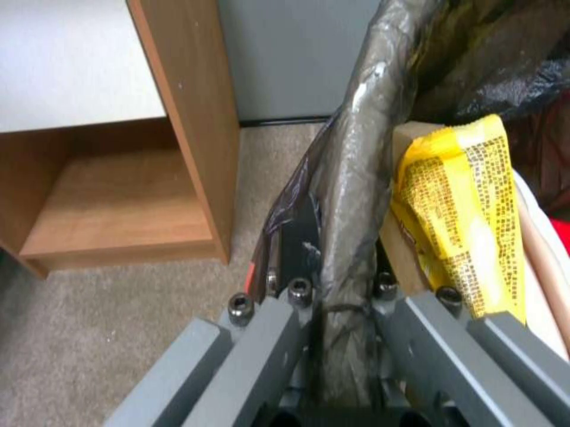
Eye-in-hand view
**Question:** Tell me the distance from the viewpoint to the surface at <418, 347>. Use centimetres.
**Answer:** 8.6

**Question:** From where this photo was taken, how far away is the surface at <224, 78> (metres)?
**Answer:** 0.602

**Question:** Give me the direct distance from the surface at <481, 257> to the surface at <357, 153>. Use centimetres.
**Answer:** 9.1

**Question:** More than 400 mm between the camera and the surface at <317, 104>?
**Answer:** yes

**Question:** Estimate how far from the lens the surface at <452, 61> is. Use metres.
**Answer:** 0.165

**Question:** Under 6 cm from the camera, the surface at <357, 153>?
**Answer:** no

